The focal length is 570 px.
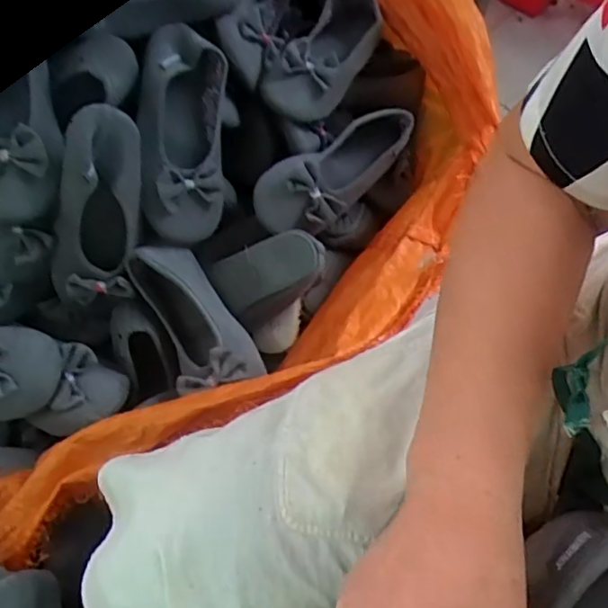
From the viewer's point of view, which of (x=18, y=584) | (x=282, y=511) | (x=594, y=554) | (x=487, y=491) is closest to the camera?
(x=487, y=491)

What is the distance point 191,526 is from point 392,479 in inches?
4.55

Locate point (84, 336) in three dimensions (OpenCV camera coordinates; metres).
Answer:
(-0.272, 0.041, 0.704)

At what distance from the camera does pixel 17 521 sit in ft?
1.746

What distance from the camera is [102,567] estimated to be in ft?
1.144

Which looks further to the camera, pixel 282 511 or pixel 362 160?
pixel 362 160

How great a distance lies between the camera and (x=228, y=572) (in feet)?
1.016

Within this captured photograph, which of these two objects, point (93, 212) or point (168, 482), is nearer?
point (168, 482)

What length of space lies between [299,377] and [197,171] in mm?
265

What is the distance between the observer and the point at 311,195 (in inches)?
26.24

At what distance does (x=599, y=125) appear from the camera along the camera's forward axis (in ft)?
0.841

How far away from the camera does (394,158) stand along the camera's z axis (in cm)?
73.4

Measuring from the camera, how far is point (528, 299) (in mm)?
287

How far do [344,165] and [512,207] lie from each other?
0.448m

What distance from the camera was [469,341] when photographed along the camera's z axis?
0.935 feet

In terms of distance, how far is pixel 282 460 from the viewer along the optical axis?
1.085ft

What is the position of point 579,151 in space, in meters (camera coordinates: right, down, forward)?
(0.129, -0.071, 0.266)

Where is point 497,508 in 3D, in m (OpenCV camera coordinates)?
(0.081, 0.086, 0.239)

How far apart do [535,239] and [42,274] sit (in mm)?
557

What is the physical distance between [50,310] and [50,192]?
0.511ft

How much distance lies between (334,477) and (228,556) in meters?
0.071

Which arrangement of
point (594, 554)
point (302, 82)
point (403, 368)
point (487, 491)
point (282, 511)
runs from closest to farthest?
1. point (487, 491)
2. point (594, 554)
3. point (282, 511)
4. point (403, 368)
5. point (302, 82)

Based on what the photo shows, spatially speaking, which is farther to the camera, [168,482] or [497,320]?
[168,482]
